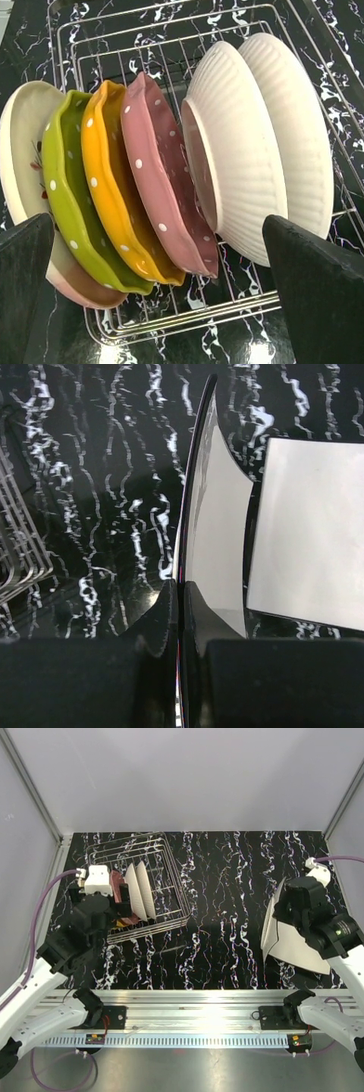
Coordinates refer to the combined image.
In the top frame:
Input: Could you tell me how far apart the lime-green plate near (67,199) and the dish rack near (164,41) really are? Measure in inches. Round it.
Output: 15
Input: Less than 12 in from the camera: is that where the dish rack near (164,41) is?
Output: no
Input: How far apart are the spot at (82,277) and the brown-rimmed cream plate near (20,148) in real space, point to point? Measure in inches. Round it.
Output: 4
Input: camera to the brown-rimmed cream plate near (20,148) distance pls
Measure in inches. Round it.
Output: 10
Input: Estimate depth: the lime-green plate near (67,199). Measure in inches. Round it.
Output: 10
